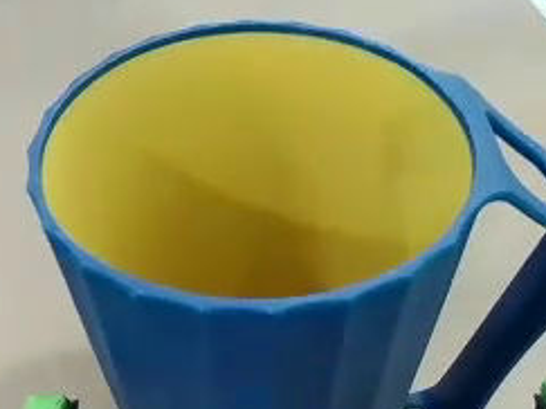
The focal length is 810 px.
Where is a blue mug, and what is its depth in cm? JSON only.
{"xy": [259, 194], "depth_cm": 18.8}
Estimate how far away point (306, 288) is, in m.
0.204
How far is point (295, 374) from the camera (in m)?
0.126
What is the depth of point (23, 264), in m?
0.272
